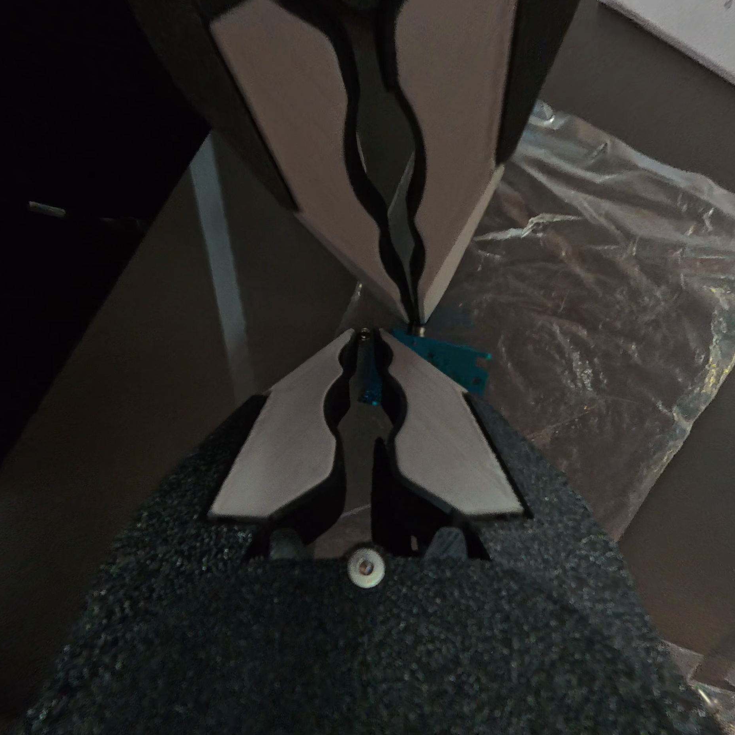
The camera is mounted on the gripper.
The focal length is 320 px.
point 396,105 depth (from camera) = 14 cm.
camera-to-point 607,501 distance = 16 cm.
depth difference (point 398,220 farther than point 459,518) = 8 cm.
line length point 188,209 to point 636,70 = 20 cm.
